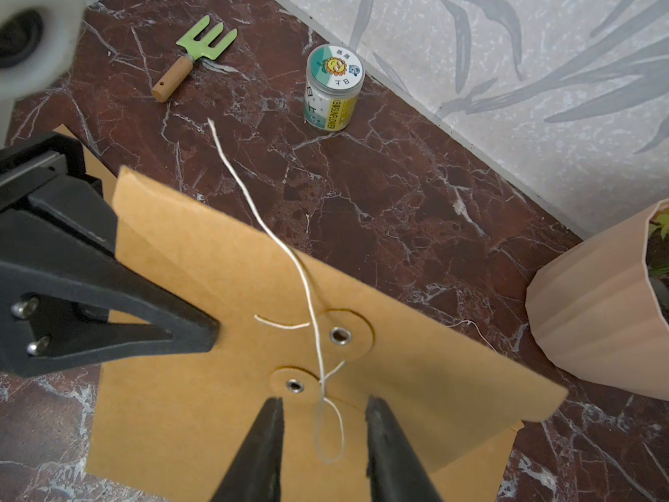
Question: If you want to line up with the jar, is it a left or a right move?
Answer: right

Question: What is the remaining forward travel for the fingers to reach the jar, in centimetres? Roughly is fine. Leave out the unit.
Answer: 43

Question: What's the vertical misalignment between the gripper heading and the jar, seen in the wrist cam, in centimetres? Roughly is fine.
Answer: 7 up

